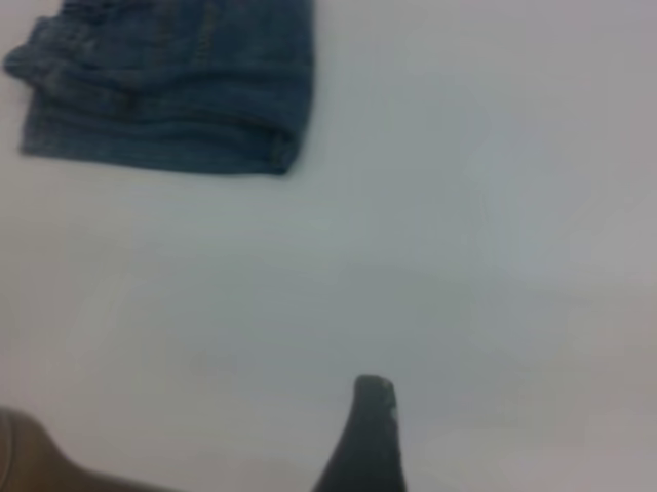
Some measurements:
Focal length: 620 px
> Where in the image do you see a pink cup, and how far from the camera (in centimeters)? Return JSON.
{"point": null, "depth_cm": null}
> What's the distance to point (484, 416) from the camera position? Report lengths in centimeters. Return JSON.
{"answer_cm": 40.6}
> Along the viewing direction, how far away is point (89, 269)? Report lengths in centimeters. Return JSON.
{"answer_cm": 47.8}
